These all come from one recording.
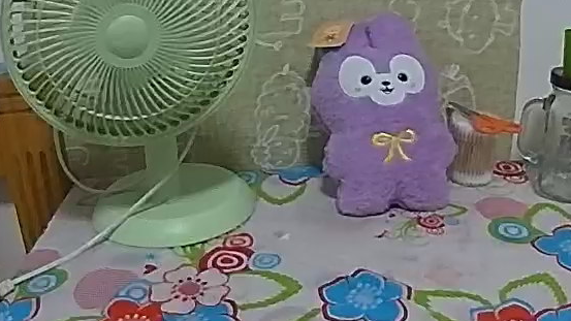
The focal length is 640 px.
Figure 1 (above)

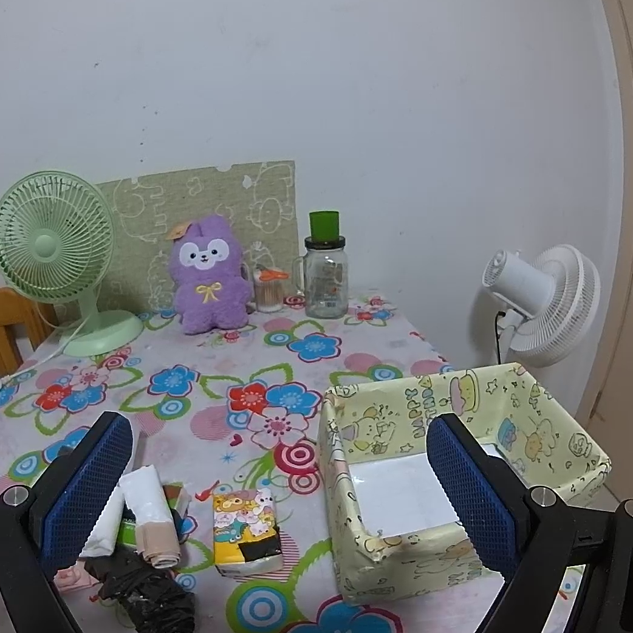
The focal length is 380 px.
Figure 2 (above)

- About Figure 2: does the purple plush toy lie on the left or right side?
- left
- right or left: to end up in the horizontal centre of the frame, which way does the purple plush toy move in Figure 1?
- left
